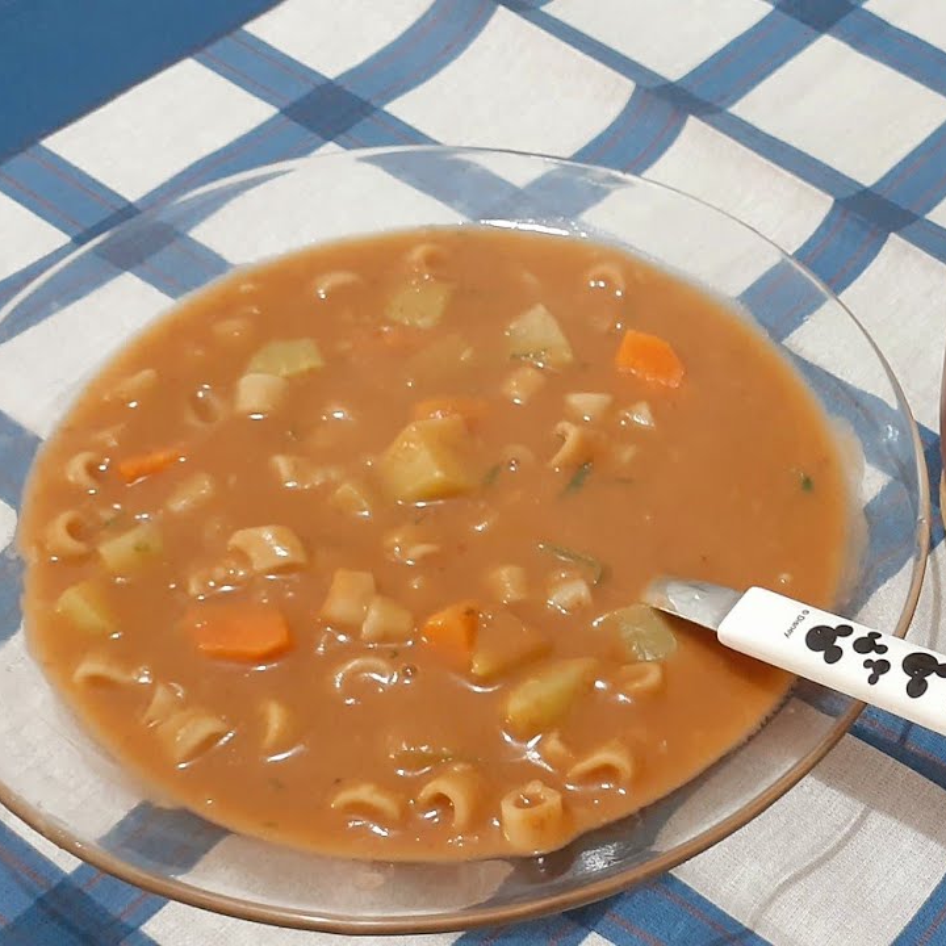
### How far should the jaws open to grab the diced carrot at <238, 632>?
0.012 m

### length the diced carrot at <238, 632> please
0.024 m

